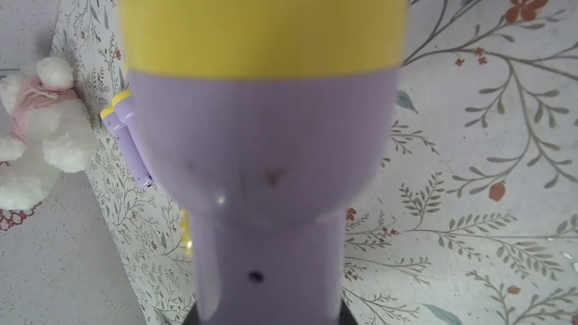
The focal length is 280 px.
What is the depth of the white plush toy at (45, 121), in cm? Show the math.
Actual span ~ 25.1 cm
Opposite edges: (32, 206), (56, 57)
Span in pixels = sqrt((56 - 32)**2 + (206 - 57)**2) = 151 px
Depth = focal length * actual span / span in pixels = 280 * 25.1 / 151 = 46.5 cm
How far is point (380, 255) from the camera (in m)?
0.23
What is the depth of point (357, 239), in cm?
24.0
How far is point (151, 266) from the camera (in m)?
0.57
